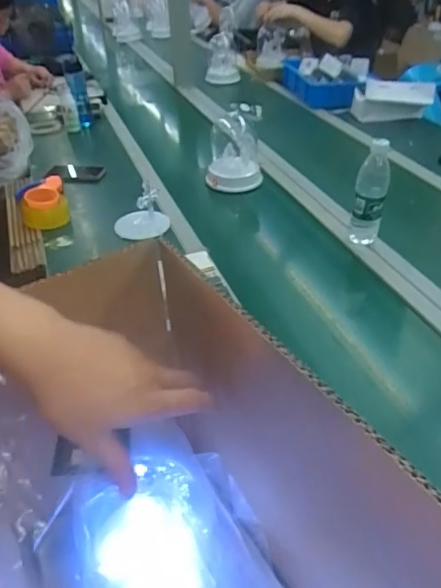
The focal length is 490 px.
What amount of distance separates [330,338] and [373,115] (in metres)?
1.362

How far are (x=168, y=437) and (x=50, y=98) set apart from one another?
1.797m

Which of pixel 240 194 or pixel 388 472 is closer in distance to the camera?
pixel 388 472

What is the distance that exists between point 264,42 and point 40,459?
8.374 feet

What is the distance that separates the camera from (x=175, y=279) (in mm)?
418

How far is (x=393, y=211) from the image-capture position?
1356mm

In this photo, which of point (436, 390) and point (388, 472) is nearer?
point (388, 472)

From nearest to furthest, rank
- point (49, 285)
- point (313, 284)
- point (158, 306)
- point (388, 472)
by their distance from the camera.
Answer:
point (49, 285) → point (158, 306) → point (388, 472) → point (313, 284)

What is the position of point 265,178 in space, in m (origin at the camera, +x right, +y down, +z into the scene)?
(0.125, -0.322, 1.358)

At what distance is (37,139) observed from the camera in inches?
67.50

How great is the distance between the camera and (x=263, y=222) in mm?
1427

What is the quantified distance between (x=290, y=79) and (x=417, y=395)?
153.7 centimetres

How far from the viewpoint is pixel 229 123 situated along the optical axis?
4.424ft

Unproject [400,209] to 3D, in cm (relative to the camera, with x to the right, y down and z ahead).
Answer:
(49.7, -23.3, 134.8)

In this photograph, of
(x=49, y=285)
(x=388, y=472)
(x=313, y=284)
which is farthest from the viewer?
(x=313, y=284)

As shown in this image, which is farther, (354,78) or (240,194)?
(354,78)

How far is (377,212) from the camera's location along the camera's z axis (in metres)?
1.065

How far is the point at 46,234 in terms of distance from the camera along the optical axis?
1144 mm

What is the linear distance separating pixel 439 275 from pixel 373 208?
1.363 feet

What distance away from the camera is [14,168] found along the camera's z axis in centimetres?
144.8

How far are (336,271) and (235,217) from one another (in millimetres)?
374

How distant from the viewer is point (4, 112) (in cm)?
150.2

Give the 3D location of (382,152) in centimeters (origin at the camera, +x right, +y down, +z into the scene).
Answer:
(33.5, -29.2, 101.1)
